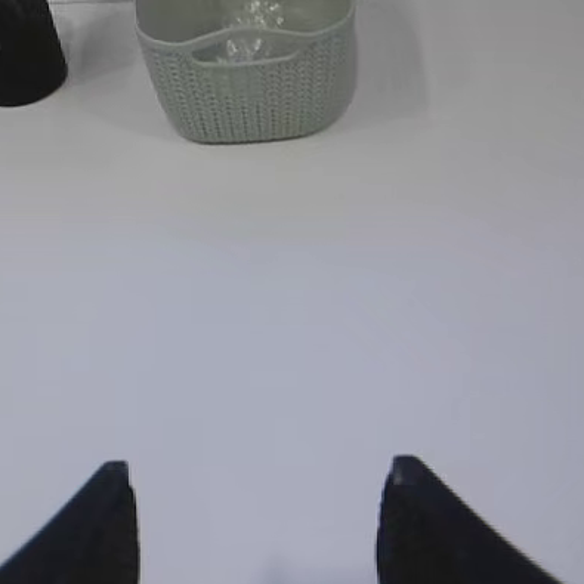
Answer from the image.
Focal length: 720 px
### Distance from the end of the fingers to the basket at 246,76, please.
40.8 cm from the fingertips.

